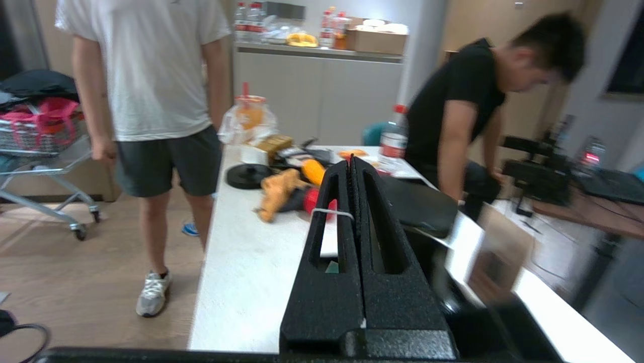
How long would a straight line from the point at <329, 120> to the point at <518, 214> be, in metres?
1.388

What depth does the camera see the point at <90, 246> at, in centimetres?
184.1

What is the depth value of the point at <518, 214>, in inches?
40.3

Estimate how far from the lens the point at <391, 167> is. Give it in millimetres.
974

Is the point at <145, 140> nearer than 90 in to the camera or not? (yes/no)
yes

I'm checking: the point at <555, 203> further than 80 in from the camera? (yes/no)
no

